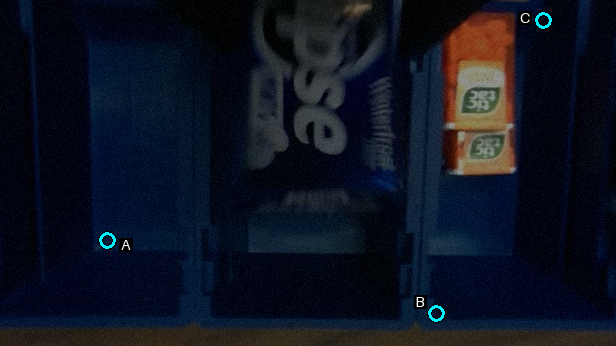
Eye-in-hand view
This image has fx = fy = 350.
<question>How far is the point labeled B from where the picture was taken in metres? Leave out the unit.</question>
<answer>0.158</answer>
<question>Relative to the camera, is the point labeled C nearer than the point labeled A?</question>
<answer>yep</answer>
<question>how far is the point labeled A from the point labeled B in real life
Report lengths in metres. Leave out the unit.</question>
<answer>0.207</answer>
